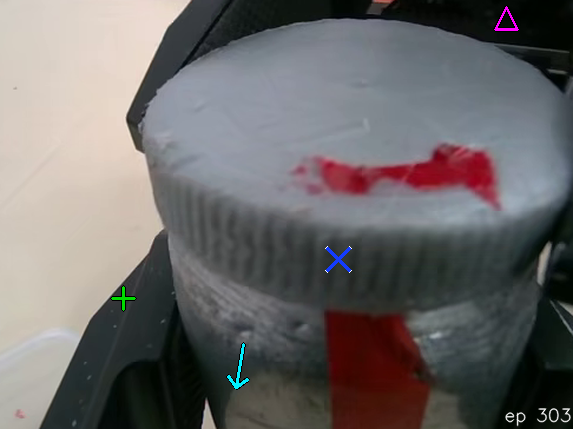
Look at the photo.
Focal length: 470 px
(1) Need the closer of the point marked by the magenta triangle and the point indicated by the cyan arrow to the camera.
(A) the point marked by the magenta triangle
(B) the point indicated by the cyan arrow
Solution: (B) the point indicated by the cyan arrow
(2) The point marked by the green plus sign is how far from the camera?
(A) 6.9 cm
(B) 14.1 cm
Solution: (A) 6.9 cm
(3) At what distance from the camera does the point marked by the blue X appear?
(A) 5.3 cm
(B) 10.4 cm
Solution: (A) 5.3 cm
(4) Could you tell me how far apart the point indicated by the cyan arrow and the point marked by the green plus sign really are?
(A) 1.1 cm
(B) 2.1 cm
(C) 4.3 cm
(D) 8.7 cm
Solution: (B) 2.1 cm
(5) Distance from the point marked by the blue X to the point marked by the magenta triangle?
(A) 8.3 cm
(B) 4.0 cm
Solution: (A) 8.3 cm
